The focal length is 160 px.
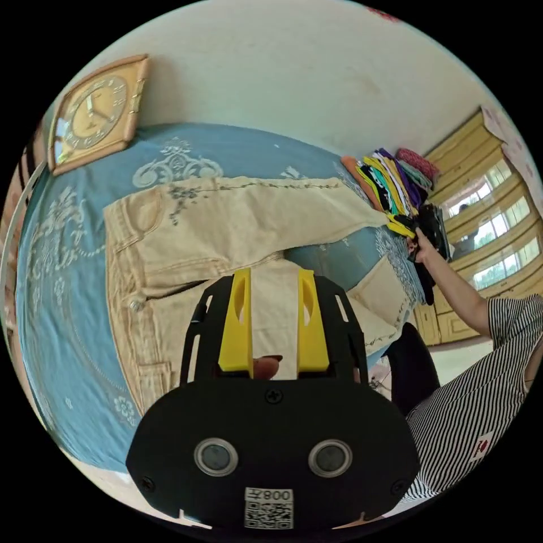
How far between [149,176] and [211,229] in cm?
22.6

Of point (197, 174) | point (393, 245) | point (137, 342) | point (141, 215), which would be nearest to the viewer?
point (137, 342)

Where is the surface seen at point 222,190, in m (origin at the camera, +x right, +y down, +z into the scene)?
(-0.111, -0.186, 0.305)

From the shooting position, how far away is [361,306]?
364mm

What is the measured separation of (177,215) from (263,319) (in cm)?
24.0

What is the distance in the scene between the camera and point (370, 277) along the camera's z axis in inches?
16.68

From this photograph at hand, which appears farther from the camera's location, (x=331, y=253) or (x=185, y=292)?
(x=331, y=253)

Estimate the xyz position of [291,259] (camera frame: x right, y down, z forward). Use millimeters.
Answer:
(37, -37, 337)

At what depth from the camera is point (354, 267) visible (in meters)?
0.411

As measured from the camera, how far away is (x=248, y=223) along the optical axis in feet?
1.010

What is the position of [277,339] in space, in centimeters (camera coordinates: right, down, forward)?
(0.6, 10.2, 24.9)

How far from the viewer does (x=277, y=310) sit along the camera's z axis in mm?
266

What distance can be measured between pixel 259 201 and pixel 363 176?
0.635m

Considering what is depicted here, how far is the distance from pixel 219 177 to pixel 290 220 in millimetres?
202

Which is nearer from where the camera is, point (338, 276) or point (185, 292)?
point (185, 292)

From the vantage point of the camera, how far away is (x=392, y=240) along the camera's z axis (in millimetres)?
611

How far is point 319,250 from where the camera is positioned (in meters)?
0.377

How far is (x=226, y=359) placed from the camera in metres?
0.064

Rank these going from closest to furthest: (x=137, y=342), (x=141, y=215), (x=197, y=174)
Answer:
(x=137, y=342)
(x=141, y=215)
(x=197, y=174)

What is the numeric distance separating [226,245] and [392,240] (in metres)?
0.720

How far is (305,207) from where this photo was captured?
1.315 feet

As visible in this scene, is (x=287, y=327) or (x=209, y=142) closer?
(x=287, y=327)

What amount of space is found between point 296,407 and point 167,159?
0.506 m
